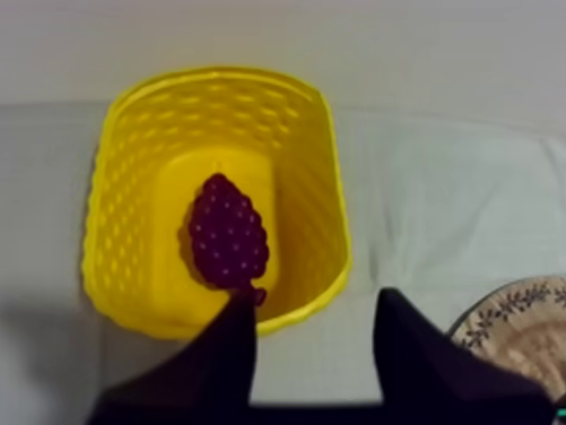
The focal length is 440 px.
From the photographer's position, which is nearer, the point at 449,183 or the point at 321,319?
the point at 321,319

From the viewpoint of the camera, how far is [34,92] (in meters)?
0.463

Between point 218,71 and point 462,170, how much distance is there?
30.1cm

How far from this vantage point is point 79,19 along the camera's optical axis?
1.260 feet

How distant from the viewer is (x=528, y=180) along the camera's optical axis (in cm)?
49.0

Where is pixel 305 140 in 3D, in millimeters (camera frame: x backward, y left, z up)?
(-401, -21, 66)

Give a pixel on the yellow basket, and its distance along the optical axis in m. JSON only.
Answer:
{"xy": [314, 192], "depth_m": 0.376}

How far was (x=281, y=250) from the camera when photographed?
0.419 m

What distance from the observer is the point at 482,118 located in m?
0.514

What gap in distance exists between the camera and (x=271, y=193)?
0.445 metres

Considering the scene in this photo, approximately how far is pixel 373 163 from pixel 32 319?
0.397 m

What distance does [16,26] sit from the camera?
37.8 centimetres

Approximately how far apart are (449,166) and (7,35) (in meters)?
0.532

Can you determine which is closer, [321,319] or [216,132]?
[321,319]

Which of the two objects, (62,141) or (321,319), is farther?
(62,141)

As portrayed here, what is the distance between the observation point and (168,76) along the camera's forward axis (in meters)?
0.367

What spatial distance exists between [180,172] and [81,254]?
0.133 m

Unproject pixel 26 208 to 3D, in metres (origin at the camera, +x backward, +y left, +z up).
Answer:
(-0.418, 0.281, 0.005)
